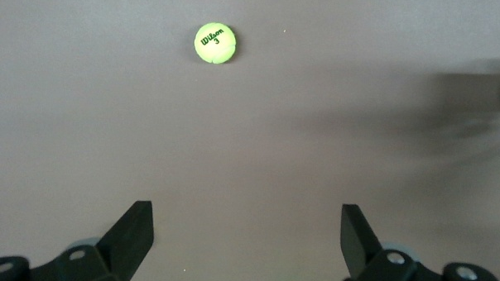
Question: How far are the fingers' ends from the ball near (213, 39)?
a: 16 in b: 32 in
Answer: a

